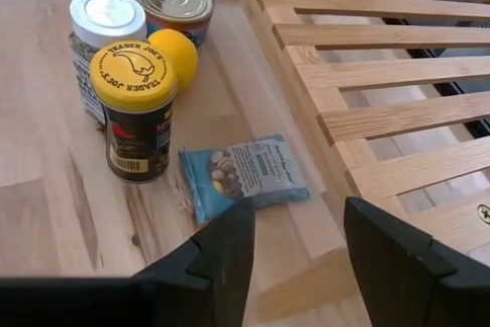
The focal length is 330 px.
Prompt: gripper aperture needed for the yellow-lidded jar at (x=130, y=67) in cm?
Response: 4.1 cm.

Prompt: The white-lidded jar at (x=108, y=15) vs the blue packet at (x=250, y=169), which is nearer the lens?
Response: The white-lidded jar.

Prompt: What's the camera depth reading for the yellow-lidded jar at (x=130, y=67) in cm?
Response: 19.3 cm.

